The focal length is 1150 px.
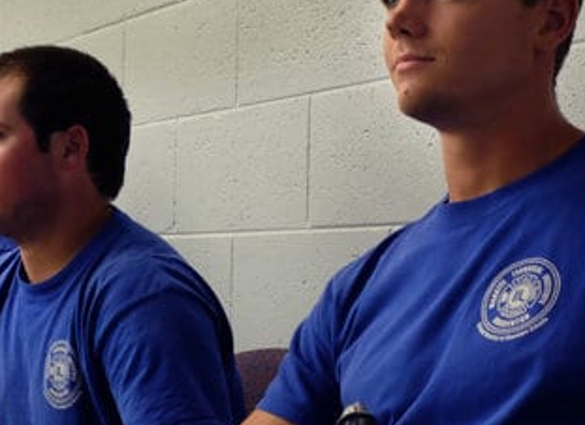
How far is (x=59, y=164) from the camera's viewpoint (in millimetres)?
1856

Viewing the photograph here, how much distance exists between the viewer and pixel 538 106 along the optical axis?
127 centimetres

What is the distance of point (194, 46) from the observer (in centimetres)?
230

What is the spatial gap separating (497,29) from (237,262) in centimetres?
101

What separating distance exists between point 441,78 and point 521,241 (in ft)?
0.72

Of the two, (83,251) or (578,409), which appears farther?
(83,251)

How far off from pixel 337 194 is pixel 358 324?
68cm

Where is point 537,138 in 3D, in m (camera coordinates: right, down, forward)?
(0.26, -0.08, 1.25)

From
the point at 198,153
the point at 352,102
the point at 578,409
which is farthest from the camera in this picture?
the point at 198,153

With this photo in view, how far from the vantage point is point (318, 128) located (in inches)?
78.6

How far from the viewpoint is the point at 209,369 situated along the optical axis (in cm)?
154

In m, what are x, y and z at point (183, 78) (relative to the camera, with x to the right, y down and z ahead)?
(-0.22, -0.27, 2.33)

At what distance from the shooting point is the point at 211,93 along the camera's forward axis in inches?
88.6

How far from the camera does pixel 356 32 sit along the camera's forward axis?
194 centimetres

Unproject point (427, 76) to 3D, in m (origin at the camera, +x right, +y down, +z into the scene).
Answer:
(0.15, -0.15, 1.27)

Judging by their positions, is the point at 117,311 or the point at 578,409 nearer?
the point at 578,409

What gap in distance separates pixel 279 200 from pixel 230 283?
219mm

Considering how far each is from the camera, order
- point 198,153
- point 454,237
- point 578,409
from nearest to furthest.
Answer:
point 578,409, point 454,237, point 198,153

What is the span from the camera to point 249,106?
2155mm

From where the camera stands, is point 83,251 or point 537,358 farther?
point 83,251

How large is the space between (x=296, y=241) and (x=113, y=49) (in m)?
0.78

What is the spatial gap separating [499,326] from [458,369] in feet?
0.19

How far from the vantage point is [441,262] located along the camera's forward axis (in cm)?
121
